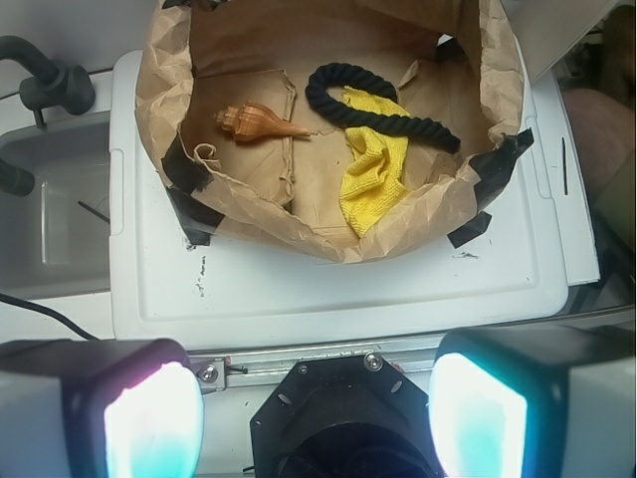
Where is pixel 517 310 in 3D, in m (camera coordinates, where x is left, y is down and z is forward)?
(-0.194, 0.060, 0.287)

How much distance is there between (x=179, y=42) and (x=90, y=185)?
10.24 inches

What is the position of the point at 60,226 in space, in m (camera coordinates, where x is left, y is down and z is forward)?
(0.290, -0.021, 0.376)

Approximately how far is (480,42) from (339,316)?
231mm

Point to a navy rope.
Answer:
(386, 123)

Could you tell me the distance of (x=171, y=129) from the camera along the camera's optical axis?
0.598ft

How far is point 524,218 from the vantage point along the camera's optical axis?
297mm

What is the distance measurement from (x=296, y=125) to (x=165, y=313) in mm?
207

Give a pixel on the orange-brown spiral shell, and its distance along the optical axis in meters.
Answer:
(257, 123), 0.283 meters

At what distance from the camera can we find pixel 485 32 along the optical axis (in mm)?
198

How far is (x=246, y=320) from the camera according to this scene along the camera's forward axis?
29.2 cm

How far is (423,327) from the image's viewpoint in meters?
0.29

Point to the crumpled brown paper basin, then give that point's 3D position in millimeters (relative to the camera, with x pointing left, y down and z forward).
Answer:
(159, 90), at (91, -98, 203)

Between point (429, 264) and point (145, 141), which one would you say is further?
point (429, 264)

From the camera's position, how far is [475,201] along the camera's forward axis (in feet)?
0.64

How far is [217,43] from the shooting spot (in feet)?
0.93

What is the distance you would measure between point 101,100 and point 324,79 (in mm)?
241

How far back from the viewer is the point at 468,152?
29.2 cm

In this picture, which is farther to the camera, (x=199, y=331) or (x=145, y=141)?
(x=199, y=331)
